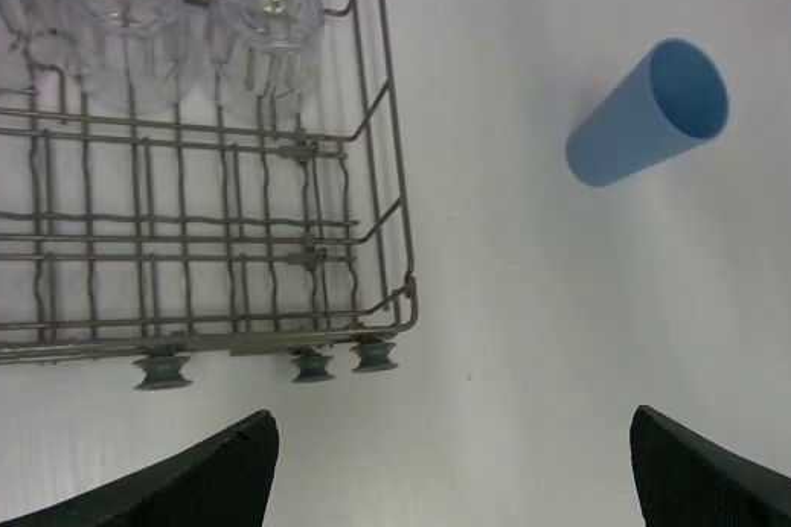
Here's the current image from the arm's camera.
Prompt: Does the blue cup lie within pixel columns width / 2 to width?
Response: yes

Prompt: After the wrist spins the camera 360 degrees about its viewing axis, where does the blue cup appear, right or left?
Response: right

